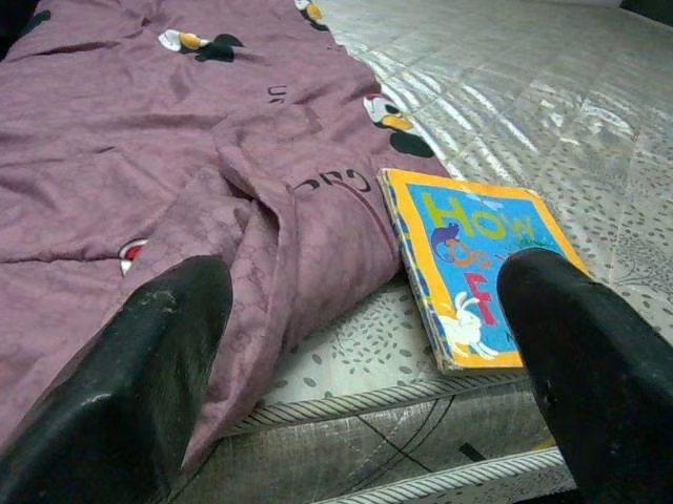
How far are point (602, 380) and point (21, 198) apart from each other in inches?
15.19

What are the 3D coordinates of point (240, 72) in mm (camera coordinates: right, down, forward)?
(-131, -236, 562)

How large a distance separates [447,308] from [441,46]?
0.752 m

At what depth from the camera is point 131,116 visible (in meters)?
0.431

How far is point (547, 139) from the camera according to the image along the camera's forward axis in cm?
58.3

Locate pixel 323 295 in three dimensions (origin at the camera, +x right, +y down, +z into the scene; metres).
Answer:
(-0.010, 0.026, 0.249)

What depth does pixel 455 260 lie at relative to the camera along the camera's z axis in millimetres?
310

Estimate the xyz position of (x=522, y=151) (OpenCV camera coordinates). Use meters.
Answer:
(0.231, -0.127, 0.542)

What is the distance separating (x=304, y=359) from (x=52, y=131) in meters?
0.327

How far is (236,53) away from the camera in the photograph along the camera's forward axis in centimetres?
61.0

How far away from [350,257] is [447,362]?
0.280 feet

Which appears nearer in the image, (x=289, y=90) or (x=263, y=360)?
(x=263, y=360)

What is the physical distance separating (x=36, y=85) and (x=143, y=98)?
0.121 m

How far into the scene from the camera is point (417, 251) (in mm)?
305

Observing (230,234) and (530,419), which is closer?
(230,234)

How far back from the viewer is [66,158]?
14.28 inches

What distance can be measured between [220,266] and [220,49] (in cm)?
60.3

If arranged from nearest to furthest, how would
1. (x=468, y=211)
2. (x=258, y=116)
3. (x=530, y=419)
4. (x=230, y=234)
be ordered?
(x=230, y=234) < (x=530, y=419) < (x=468, y=211) < (x=258, y=116)

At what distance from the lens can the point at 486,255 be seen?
0.325 m

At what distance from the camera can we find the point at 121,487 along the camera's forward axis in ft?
0.197

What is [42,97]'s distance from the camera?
455 millimetres

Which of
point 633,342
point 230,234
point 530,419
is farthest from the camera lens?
point 530,419
